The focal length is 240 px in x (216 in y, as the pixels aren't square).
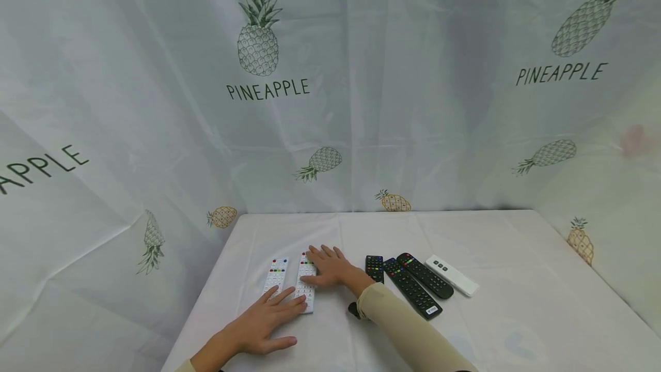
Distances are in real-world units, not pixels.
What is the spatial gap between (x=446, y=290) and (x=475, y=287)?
0.239 ft

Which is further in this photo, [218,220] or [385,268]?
[218,220]

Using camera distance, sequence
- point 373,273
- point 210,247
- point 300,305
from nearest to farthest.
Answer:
point 300,305
point 373,273
point 210,247

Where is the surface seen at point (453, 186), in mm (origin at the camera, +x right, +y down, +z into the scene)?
(371, 1, 710)

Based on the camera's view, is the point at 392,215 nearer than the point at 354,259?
No

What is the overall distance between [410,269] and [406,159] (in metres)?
0.32

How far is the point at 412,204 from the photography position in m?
0.78

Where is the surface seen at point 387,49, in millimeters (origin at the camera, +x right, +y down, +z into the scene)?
(110, -292, 454)

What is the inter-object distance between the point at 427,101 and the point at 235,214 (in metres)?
0.71

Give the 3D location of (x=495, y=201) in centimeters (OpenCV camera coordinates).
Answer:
(52.9, 5.5, 75.2)

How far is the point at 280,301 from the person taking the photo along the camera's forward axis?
0.51 m

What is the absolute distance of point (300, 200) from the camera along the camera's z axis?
781mm

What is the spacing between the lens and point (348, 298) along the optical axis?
569 millimetres

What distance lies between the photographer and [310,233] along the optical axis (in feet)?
2.45

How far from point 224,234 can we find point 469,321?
0.74 meters

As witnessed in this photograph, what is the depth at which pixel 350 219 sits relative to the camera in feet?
2.57

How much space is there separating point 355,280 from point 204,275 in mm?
479

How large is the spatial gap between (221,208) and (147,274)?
320 mm

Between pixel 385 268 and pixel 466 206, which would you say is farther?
pixel 466 206

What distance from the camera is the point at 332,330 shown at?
0.52 m

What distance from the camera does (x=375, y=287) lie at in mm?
454

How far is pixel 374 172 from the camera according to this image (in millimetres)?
687

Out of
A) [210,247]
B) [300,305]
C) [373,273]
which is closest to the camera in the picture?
[300,305]
